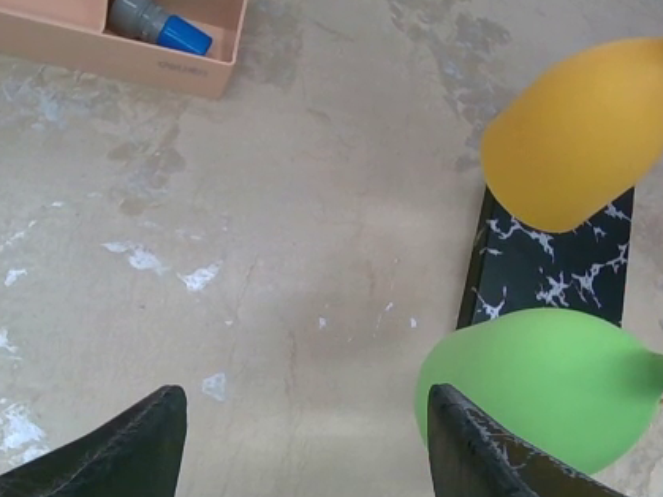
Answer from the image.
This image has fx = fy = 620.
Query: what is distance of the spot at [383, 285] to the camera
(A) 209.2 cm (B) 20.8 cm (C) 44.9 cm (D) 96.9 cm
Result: C
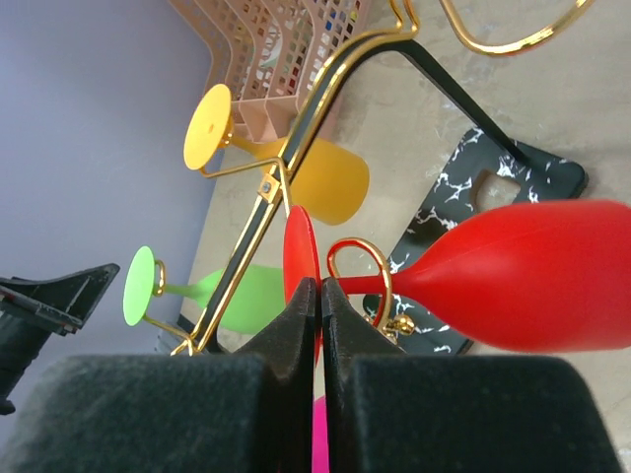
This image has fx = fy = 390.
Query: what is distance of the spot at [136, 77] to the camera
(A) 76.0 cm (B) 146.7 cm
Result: A
